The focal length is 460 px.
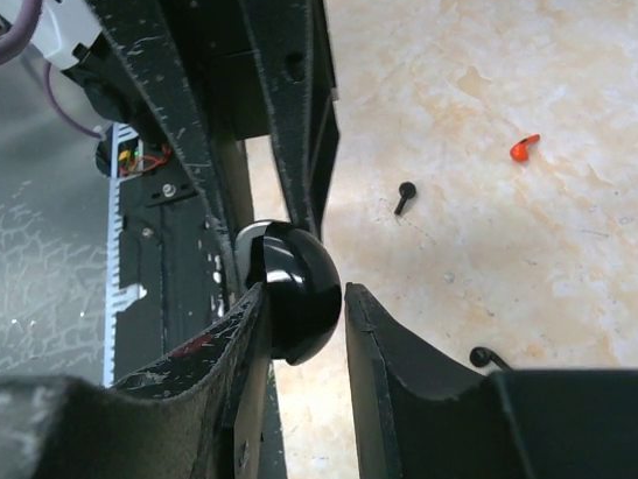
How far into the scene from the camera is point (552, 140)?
400mm

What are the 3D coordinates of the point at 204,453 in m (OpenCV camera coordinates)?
(-0.015, 0.028, 0.060)

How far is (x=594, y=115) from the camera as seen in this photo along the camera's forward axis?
397 mm

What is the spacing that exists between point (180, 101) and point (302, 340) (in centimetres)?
8.8

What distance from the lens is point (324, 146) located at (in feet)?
0.642

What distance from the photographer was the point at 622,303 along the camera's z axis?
13.33 inches

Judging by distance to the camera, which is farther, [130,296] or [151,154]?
[151,154]

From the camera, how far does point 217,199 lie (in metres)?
0.162

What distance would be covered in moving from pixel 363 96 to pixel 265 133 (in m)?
0.295

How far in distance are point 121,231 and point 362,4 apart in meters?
0.377

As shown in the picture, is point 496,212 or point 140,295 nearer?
point 496,212

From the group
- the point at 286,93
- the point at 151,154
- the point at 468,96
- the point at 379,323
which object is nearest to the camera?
the point at 379,323

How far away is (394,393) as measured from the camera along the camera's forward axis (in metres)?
0.068

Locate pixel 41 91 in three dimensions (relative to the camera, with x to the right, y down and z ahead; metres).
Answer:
(-0.391, -0.209, 0.636)

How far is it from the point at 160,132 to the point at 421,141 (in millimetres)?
283

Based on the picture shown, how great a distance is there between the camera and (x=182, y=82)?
145mm

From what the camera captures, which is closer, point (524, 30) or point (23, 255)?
point (524, 30)

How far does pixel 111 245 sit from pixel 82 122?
0.657 feet

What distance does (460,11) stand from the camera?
1.582 ft

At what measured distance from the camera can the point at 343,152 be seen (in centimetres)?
45.8

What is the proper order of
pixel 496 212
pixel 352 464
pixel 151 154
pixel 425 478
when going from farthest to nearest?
pixel 151 154
pixel 496 212
pixel 352 464
pixel 425 478

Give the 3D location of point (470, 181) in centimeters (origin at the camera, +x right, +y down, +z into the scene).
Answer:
(13.6, -5.3, 40.9)

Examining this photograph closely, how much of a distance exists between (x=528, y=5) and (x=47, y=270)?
58.9cm
